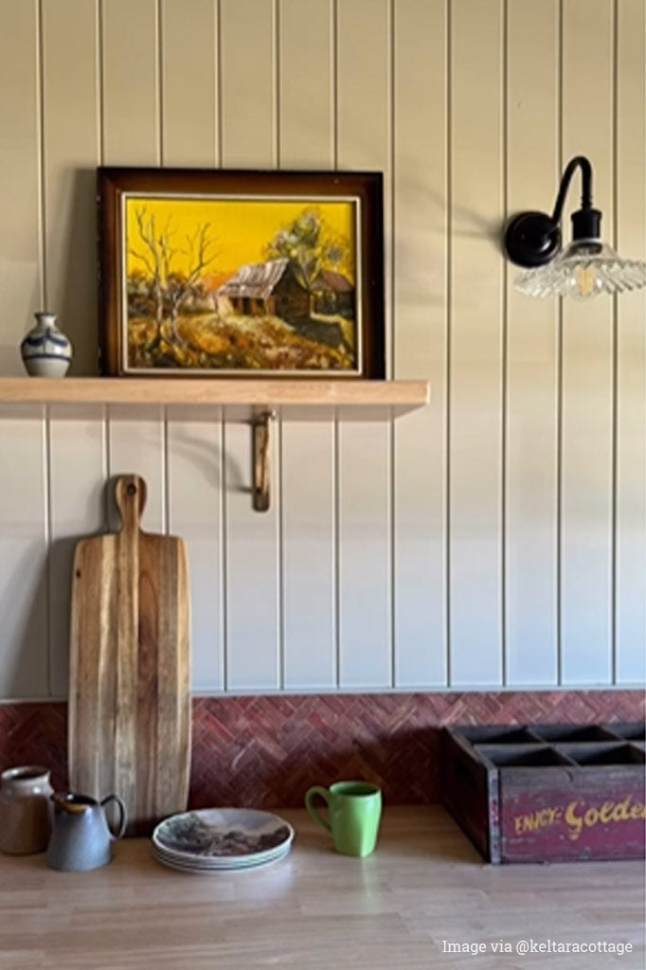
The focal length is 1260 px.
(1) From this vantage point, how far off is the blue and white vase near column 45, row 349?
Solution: 173 cm
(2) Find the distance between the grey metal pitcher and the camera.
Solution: 167 cm
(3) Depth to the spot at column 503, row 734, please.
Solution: 189 cm
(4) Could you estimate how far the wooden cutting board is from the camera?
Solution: 183 cm
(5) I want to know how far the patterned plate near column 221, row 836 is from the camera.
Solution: 173 cm
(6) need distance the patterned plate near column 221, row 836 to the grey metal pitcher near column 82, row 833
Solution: 19 cm
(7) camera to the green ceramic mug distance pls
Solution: 170 cm
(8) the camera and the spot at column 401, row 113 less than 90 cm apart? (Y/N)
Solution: N
